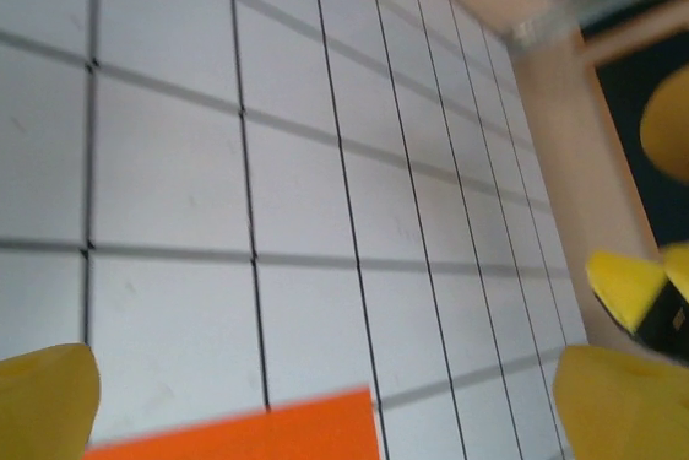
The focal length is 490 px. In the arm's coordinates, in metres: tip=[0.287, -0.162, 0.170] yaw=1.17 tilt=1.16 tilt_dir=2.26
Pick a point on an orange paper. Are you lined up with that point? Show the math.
Orange paper: at (315, 440)
Where the gripper would land if lowered vertically: (33, 407)
Offset right in the image ≈ 0.159 m
Offset up in the image ≈ -0.010 m
Image right, in the arm's axes = (cos(yaw), sin(yaw)) = (cos(1.17), sin(1.17)) = (0.390, 0.921)
Image up, in the arm's axes = (-sin(yaw), cos(yaw)) = (-0.921, 0.390)
Move = offset right × image right + offset up × image up = 0.159 × (0.390, 0.921) + (-0.010) × (-0.921, 0.390) = (0.071, 0.143) m
Goal = tip + move = (0.287, -0.162) + (0.071, 0.143) = (0.358, -0.019) m
Distance to move = √(0.071² + 0.143²) = 0.160 m
Lined up (within 0.02 m)? 0.160 ≥ 0.02, so no
